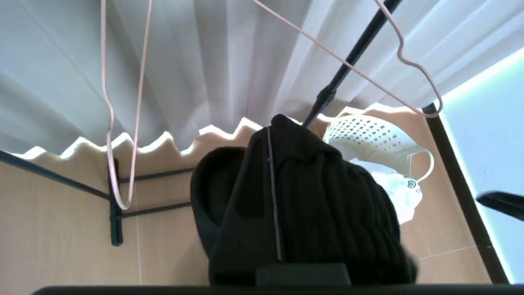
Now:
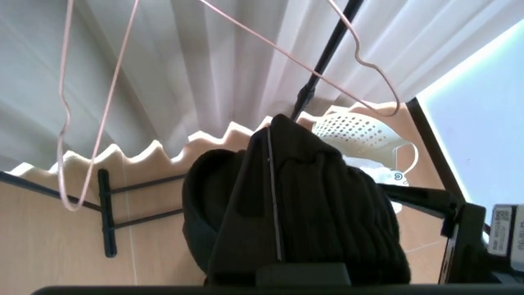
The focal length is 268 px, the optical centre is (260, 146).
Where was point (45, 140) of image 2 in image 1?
[59, 126]
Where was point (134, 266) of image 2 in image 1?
[139, 256]
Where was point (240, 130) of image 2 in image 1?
[251, 127]
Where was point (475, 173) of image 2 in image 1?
[491, 185]
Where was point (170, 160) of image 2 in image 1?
[180, 152]
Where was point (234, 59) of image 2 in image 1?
[252, 54]
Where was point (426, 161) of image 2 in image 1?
[441, 170]
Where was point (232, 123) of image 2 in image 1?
[243, 119]
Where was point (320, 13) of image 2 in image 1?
[344, 11]
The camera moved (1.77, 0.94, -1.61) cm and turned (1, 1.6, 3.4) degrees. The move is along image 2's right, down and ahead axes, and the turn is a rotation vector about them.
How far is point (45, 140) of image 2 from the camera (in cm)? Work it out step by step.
Match in image 1: (59, 126)
Lens distortion: small
Corrected for the turn = (59, 126) rotated by (-1, -1.6, -3.4) degrees = (46, 143)
Shift in y = 143 − 140 = 3 px, too small to triangulate
Estimated depth ≈ 108.0 cm
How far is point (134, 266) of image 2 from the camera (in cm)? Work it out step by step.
Match in image 1: (139, 256)
Lens distortion: small
Corrected for the turn = (139, 256) rotated by (-1, -1.6, -3.4) degrees = (136, 270)
Shift in y = 270 − 266 = 4 px, too small to triangulate
Estimated depth ≈ 116.9 cm
